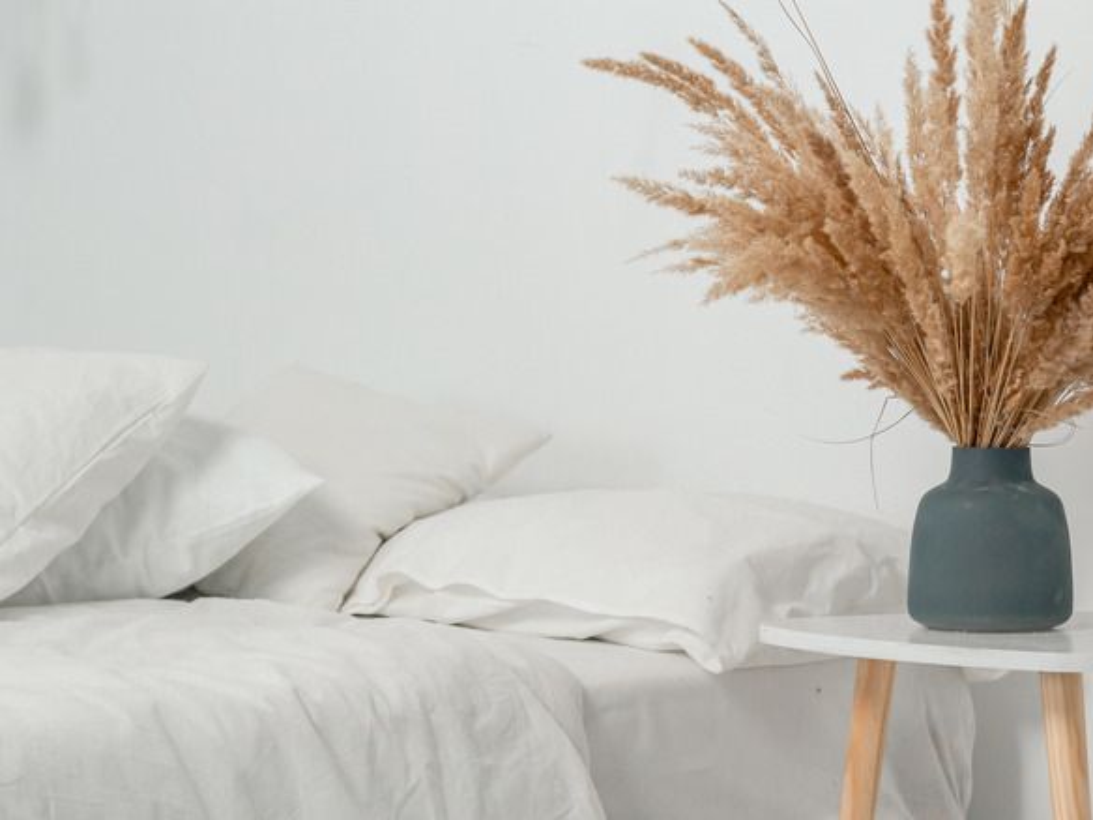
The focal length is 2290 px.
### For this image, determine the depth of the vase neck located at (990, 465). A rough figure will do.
I'd estimate 225 cm.

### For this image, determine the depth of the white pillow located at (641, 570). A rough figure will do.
I'd estimate 240 cm.

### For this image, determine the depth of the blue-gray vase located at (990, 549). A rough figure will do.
I'd estimate 221 cm.

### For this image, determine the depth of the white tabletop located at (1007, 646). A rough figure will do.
I'd estimate 210 cm.

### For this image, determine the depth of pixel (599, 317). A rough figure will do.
I'd estimate 319 cm.

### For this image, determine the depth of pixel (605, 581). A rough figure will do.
I'd estimate 241 cm.

